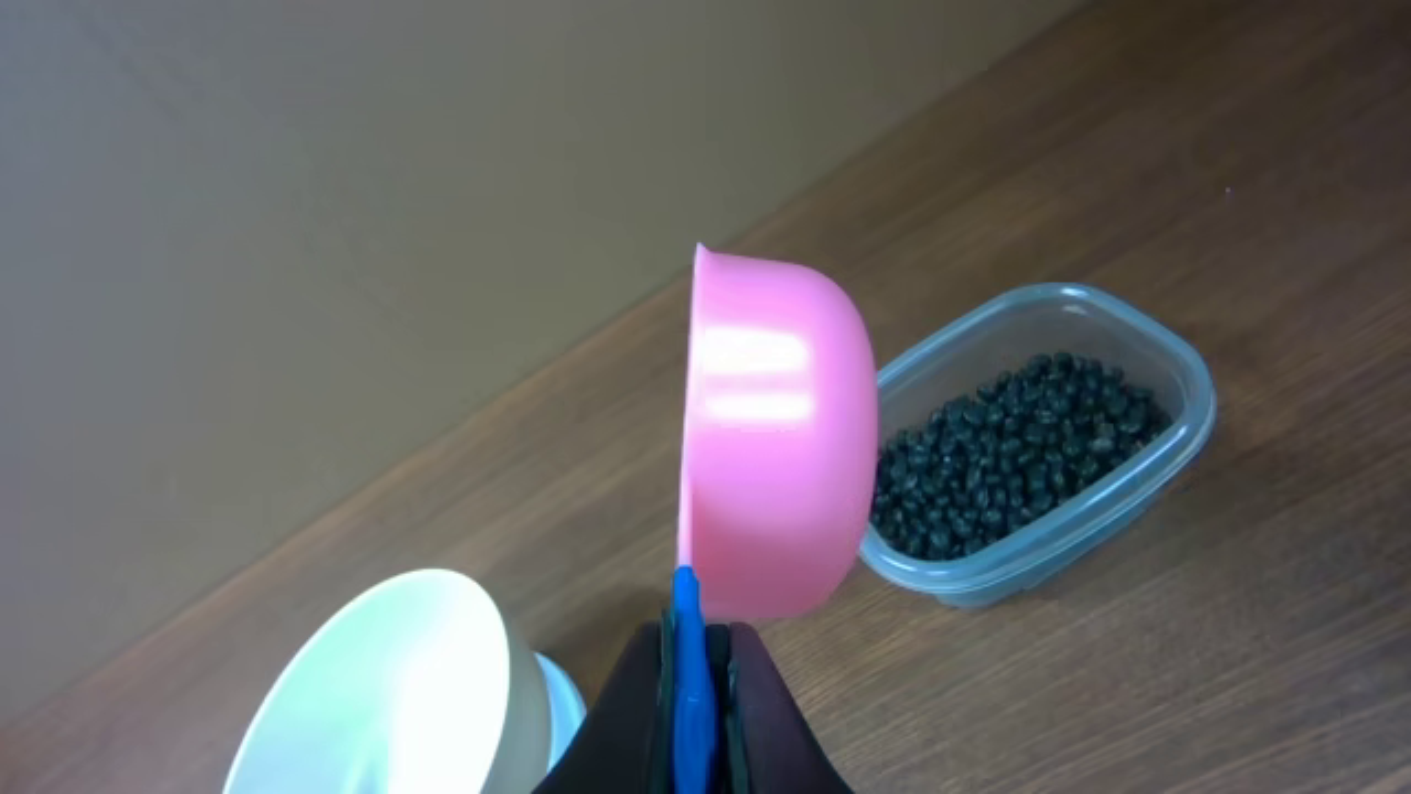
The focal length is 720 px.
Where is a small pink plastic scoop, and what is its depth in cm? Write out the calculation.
Position in the image: (770, 431)
Endpoints: (685, 431), (877, 442)
Size in pixels = √((877 - 685)² + (442 - 431)²) = 192 px
Real size ≈ 2.8 cm
Depth = focal length · real size / size in pixels = 720 · 2.8 / 192 = 10.5 cm
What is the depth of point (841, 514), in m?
0.103
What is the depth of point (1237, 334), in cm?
36.5
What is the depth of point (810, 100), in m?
0.574
